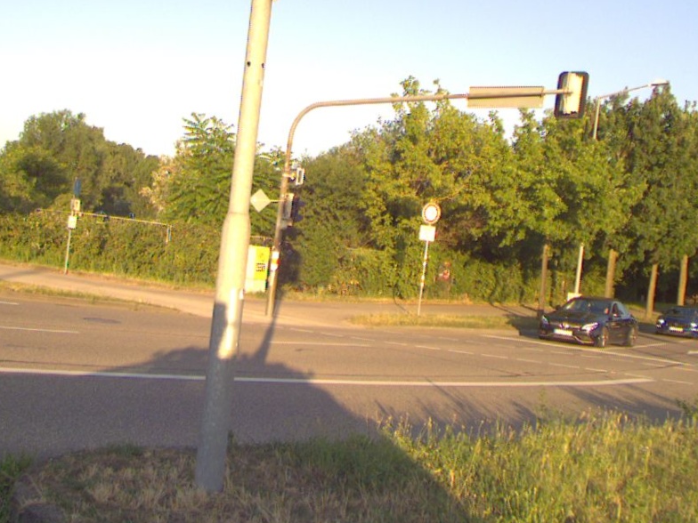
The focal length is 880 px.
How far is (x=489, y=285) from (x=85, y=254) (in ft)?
66.5

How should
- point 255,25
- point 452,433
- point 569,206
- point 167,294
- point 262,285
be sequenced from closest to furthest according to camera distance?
1. point 255,25
2. point 452,433
3. point 167,294
4. point 262,285
5. point 569,206

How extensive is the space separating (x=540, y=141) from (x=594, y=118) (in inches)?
318

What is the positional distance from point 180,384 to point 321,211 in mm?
23616

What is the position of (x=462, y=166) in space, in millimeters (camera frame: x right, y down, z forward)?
(4623, -3783, 36993)

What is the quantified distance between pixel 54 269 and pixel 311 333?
10288 millimetres

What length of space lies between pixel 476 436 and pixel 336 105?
558 inches

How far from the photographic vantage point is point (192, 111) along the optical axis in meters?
32.2

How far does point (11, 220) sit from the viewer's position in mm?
30620

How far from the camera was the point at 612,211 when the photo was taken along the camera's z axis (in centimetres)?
3535

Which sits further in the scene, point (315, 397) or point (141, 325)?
point (141, 325)

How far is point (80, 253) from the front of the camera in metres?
30.1

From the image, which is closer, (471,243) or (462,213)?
(462,213)

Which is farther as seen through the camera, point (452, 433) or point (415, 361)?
point (415, 361)

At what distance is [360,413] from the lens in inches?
365

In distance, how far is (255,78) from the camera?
475 centimetres

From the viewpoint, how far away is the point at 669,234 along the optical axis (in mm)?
49513

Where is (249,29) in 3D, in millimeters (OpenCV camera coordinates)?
(-540, -1210, 4712)

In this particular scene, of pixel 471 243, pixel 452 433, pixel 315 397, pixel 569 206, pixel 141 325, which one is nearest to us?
pixel 452 433

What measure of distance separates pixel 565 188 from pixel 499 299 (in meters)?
11.7

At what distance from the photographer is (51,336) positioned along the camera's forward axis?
41.2 feet

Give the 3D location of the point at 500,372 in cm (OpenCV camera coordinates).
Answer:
(260, 186, 1566)

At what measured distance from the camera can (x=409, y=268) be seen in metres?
35.2
